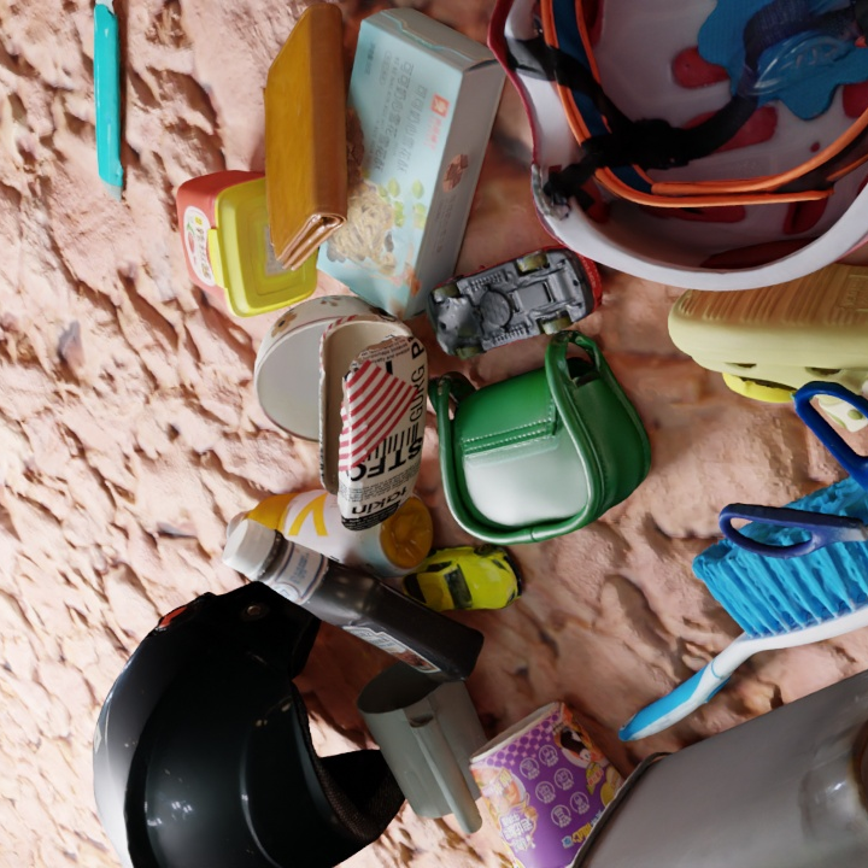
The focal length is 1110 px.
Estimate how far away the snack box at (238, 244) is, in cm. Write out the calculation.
Edges: (246, 171), (246, 317)
Real span ≈ 10.1 cm
Span in the image = 317 - 171 = 146 px
Distance = focal length × real span / span in the image = 1110 × 10.1 / 146 = 76.8 cm
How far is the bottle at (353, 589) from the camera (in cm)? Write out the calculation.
Edges: (228, 534), (476, 664)
Real span ≈ 20.1 cm
Span in the image = √((476 - 228)² + (664 - 534)²) = 280 px
Distance = focal length × real span / span in the image = 1110 × 20.1 / 280 = 79.7 cm
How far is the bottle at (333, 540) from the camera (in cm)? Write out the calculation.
Edges: (230, 524), (433, 539)
Real span ≈ 15.8 cm
Span in the image = √((433 - 230)² + (539 - 524)²) = 204 px
Distance = focal length × real span / span in the image = 1110 × 15.8 / 204 = 86.0 cm
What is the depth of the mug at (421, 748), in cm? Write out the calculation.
Edges: (395, 662), (479, 829)
Real span ≈ 14.5 cm
Span in the image = √((479 - 395)² + (829 - 662)²) = 187 px
Distance = focal length × real span / span in the image = 1110 × 14.5 / 187 = 86.1 cm
